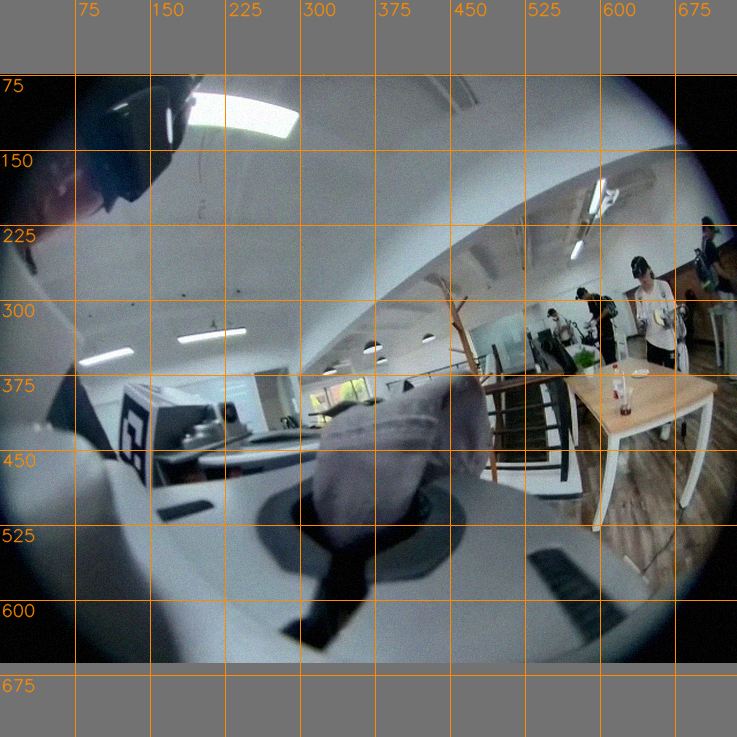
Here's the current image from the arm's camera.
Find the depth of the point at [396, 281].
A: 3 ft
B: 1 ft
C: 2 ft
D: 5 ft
D
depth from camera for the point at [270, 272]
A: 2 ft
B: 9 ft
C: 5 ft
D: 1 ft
B
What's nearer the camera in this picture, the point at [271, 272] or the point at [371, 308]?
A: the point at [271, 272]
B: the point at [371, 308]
B
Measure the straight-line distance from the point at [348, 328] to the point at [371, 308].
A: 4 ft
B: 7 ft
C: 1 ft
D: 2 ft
D
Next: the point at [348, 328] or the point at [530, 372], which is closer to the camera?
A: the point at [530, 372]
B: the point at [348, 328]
B
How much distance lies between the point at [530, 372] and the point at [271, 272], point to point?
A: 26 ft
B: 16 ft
A
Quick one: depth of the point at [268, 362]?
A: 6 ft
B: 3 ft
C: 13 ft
C
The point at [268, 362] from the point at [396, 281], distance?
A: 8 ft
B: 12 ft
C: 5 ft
B
